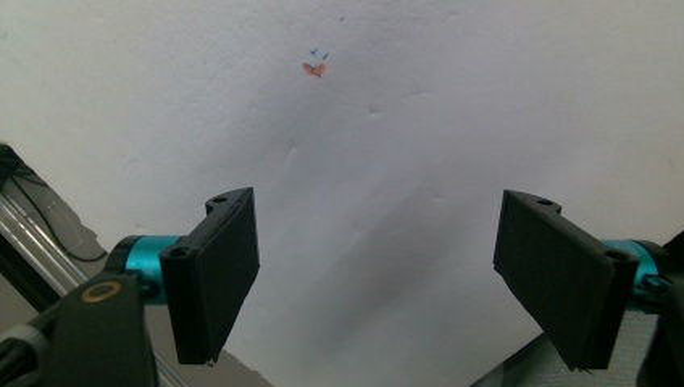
If I'm looking through this camera, how far away is pixel 565,55?
130 mm
what is distance between pixel 328,292 and pixel 33,126
164 mm
What's the distance to pixel 452,297 from the camera position?
151 mm
Pixel 452,297 is how far from pixel 565,55?
105 mm
Identify the one closer to the camera: pixel 33,126 or pixel 678,226.
pixel 678,226
What depth does the camera see pixel 241,42 at?
147 mm
What is the distance between the camera and pixel 394,358?
159 mm
